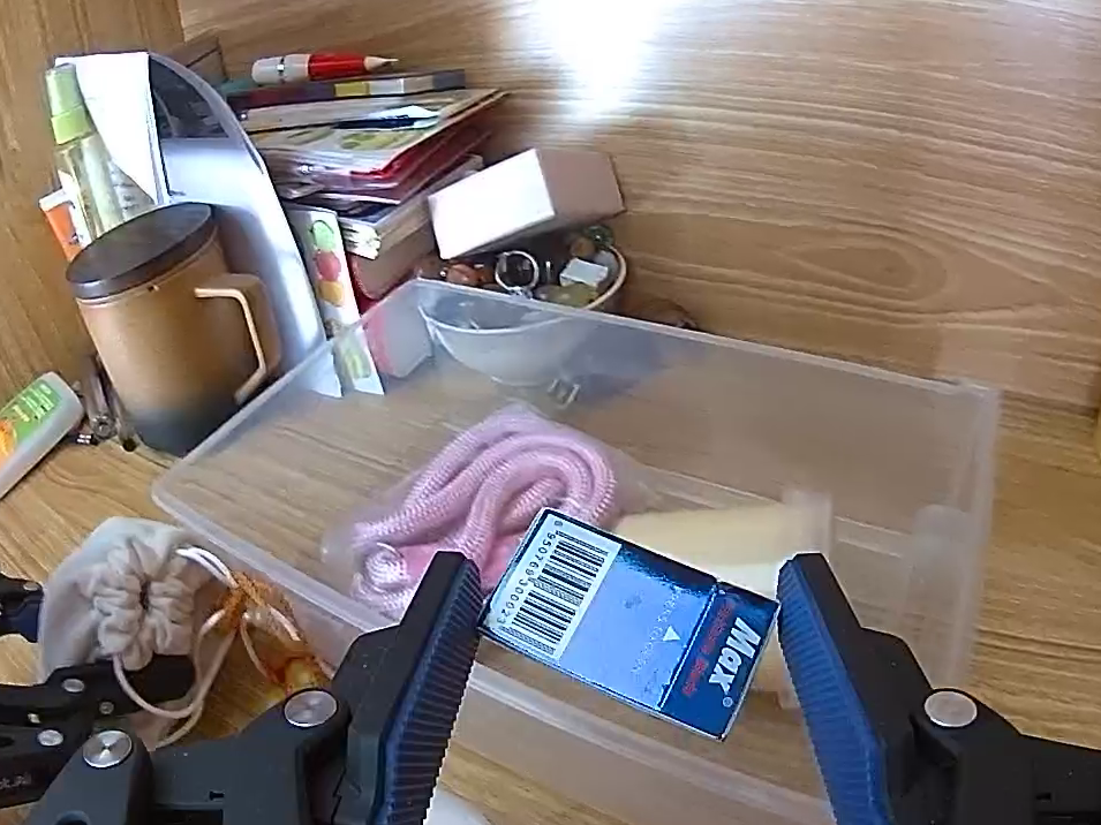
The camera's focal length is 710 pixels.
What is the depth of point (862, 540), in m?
0.273
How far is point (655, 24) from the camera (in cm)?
31.6
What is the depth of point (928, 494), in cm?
25.9
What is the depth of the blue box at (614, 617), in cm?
12.1
